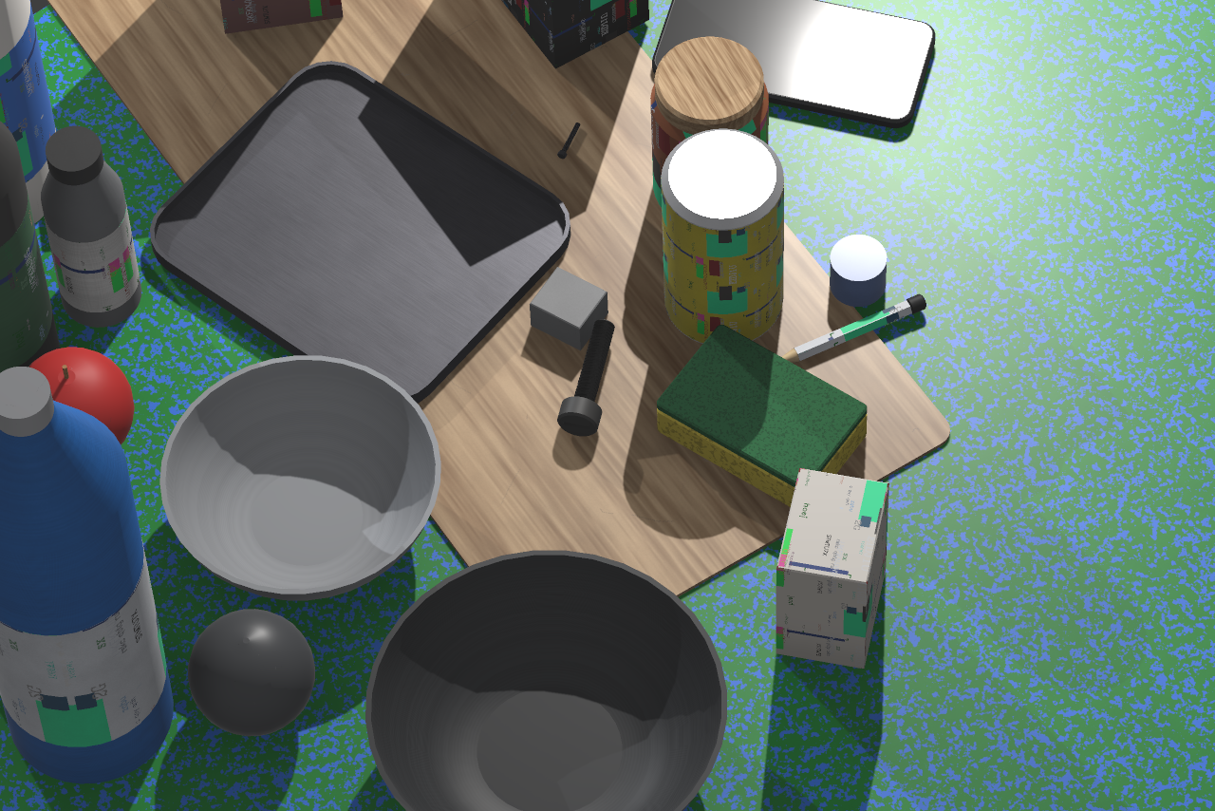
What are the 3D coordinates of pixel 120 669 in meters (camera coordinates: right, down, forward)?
(-0.248, 0.135, 2.598)

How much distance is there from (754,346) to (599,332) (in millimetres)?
88

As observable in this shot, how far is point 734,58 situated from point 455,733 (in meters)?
0.407

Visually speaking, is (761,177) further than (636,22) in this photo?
No

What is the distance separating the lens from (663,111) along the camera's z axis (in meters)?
2.783

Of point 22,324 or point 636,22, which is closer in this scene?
point 22,324

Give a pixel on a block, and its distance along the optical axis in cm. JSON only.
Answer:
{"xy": [568, 308], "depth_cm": 280.4}

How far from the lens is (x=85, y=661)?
2.575 metres

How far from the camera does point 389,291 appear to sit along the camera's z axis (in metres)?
2.836

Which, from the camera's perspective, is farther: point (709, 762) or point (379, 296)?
point (379, 296)

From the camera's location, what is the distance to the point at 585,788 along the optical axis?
2662mm

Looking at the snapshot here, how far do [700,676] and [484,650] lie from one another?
12.0 centimetres

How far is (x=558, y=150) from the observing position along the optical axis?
2889 mm

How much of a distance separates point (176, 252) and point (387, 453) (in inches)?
7.41

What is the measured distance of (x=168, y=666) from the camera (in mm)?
2717

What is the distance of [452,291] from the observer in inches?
111.63

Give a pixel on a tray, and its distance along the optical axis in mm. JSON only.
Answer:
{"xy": [361, 229], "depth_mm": 2859}

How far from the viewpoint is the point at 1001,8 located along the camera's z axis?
293.9 cm

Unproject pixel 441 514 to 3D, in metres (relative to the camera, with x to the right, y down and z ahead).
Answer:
(-0.090, 0.059, 2.760)
